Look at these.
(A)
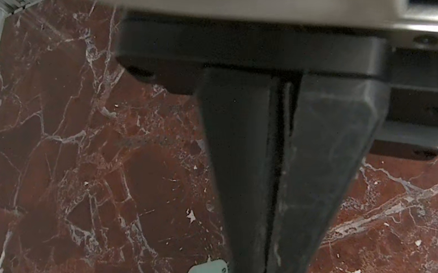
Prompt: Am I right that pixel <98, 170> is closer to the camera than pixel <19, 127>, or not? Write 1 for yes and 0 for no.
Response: 1

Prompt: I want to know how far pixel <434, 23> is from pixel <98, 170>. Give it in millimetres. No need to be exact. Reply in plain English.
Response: It's about 458 mm.

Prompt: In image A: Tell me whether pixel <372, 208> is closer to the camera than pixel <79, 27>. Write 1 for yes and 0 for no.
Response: 1

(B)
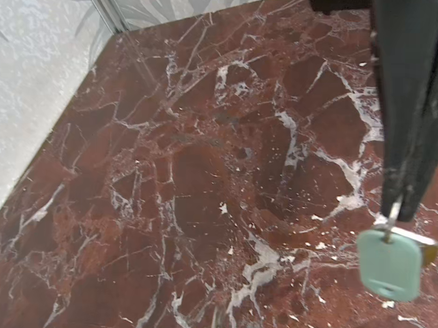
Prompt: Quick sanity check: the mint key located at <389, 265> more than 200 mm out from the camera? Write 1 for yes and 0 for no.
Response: 0

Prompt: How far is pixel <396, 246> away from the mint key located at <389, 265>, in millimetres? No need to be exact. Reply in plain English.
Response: Just about 9 mm.

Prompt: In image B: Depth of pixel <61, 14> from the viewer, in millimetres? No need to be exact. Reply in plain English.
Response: It's roughly 671 mm from the lens.

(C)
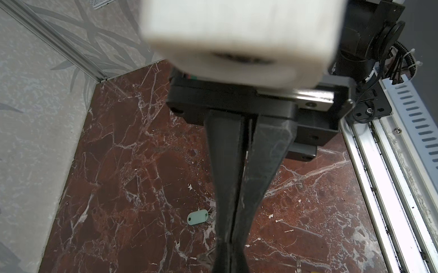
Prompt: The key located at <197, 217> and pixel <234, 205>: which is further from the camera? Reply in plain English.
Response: Looks like the key located at <197, 217>.

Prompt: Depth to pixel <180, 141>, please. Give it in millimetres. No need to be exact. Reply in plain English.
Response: Somewhere near 470 mm.

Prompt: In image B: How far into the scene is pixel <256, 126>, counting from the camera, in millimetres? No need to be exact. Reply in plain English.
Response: Somewhere near 411 mm.

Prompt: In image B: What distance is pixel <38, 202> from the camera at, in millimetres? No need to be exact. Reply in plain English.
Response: 478 mm.

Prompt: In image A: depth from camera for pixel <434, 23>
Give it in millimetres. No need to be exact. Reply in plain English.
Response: It's 84 mm away.

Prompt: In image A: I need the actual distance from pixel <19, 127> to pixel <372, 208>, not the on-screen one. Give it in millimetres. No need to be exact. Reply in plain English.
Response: It's about 520 mm.

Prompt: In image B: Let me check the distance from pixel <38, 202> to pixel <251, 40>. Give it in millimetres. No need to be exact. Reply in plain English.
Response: Just about 414 mm.

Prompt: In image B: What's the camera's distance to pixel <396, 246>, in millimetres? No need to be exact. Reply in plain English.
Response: I'd estimate 116 mm.

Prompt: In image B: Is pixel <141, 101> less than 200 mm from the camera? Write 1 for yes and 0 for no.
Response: 0

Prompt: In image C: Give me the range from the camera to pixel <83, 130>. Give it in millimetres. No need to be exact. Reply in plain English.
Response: 639 mm.

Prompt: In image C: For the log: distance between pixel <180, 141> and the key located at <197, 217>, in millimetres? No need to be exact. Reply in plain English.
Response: roughly 177 mm

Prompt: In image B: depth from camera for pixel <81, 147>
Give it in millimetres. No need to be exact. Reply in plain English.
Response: It's about 525 mm away.

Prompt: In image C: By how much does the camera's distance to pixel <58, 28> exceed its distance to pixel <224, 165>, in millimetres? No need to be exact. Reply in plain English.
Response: Pixel <58, 28> sits 540 mm further back.

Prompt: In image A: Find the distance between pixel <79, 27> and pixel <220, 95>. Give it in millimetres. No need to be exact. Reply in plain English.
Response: About 592 mm.

